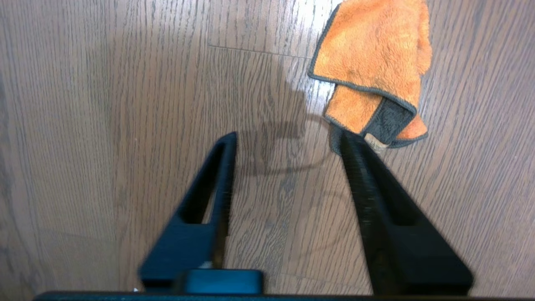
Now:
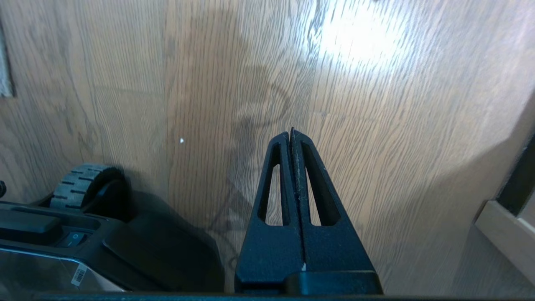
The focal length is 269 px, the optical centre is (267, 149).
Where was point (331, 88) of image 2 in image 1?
[306, 249]
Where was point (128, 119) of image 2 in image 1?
[75, 263]
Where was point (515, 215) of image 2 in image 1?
out of view
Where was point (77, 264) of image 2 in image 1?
out of view
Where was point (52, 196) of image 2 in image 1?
out of view
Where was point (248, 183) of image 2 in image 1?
out of view
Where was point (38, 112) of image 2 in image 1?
out of view
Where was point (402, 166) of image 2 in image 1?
out of view
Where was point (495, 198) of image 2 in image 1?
out of view
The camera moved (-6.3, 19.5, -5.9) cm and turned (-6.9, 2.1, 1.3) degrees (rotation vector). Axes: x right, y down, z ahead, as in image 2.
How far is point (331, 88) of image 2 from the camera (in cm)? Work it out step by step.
Match in image 1: (306, 249)
Lens distortion: small
Without the rotation = (306, 249) rotated by (6.9, -2.1, -1.3) degrees = (297, 212)
Disparity in y = 212 - 88 = 124 px
Pixels from centre = 212 - 149 = 63 px
Depth = (focal length * move down - pixels from centre * move ahead) / disparity = (269 * 19.5 - 63 * (-5.9)) / 124 = (5245.5 - (-371.7)) / 124 = 5617.2 / 124 = 45.3 cm
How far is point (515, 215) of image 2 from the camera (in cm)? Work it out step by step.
Match in image 1: out of view, so can't triangulate
Depth by eye ≈ 44.8 cm
